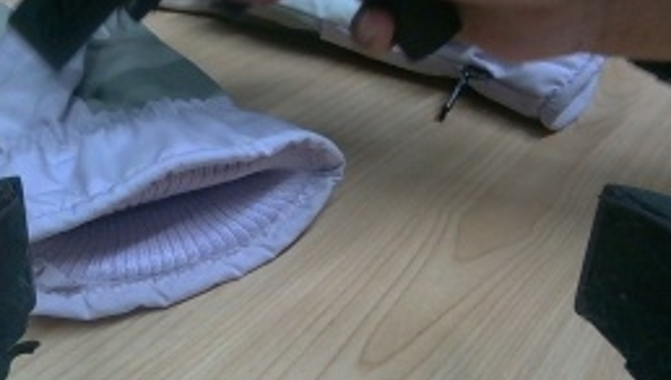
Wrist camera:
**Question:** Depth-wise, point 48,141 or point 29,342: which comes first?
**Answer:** point 29,342

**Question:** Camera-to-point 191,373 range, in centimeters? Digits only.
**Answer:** 14.8

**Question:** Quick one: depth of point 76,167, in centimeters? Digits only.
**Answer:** 16.9

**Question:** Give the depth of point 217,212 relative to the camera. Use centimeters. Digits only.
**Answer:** 18.4

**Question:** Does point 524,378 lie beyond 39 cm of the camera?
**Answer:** no

